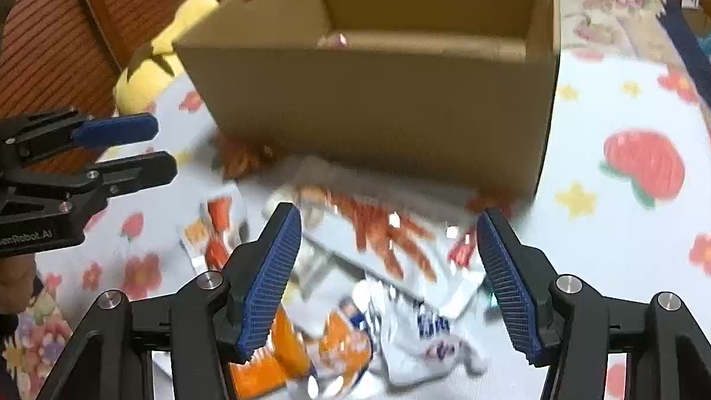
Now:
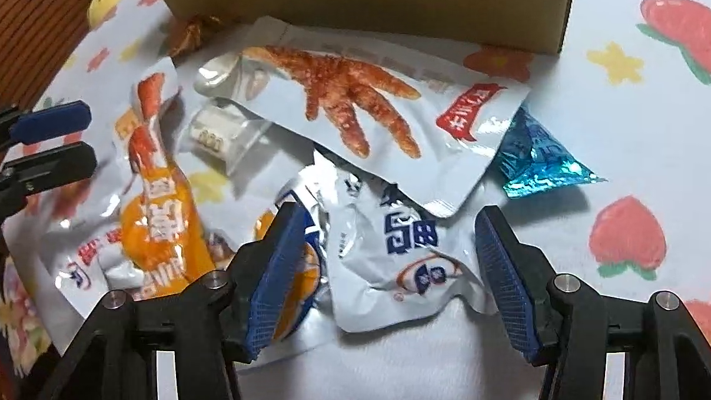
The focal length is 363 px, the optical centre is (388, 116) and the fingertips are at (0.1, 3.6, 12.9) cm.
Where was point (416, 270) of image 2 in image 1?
[437, 346]
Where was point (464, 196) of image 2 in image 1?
[465, 303]
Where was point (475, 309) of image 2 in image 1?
[474, 371]
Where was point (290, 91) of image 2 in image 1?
[342, 227]
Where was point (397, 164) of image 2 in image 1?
[423, 286]
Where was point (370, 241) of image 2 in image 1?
[408, 331]
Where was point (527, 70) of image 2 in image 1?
[510, 211]
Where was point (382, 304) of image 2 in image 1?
[417, 367]
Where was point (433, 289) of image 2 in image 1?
[447, 358]
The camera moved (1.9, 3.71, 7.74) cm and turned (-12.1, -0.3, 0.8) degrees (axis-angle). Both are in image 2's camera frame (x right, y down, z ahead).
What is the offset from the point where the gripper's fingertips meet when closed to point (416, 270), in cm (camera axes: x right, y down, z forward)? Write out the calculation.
Match in image 1: (437, 346)
Lens distortion: too large to triangulate
Estimated depth ≈ 11.0 cm
Right of the camera ≈ 0.9 cm
Down from the camera ≈ 5.0 cm
Offset = (right, down, depth) - fingertips = (0.9, 5.0, 11.0) - (0.1, 3.6, 12.9) = (0.8, 1.4, -1.9) cm
Between the fingers? yes
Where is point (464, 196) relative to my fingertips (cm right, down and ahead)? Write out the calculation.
Match in image 1: (465, 303)
Lens distortion: too large to triangulate
Estimated depth ≈ 11.9 cm
Right of the camera = (x - centre x) · depth / focal length = (464 - 388) · 11.9 / 363 = 2.5 cm
Down from the camera = (y - centre y) · depth / focal length = (196 - 116) · 11.9 / 363 = 2.6 cm
Offset = (right, down, depth) - fingertips = (2.5, 2.6, 11.9) - (0.1, 3.6, 12.9) = (2.4, -1.0, -1.0) cm
Between the fingers? maybe
